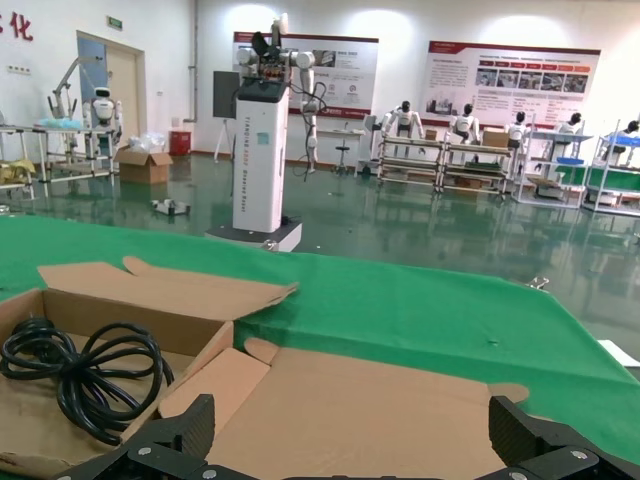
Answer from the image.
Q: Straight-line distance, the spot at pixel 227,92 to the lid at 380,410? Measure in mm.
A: 6532 mm
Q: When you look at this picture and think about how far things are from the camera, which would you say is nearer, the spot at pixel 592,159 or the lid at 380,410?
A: the lid at 380,410
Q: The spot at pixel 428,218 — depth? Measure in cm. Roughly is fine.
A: 452 cm
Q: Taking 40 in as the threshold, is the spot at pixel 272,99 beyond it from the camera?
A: yes
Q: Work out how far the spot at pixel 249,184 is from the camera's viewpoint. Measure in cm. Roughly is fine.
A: 262 cm
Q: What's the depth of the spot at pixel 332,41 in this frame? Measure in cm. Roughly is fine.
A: 610 cm
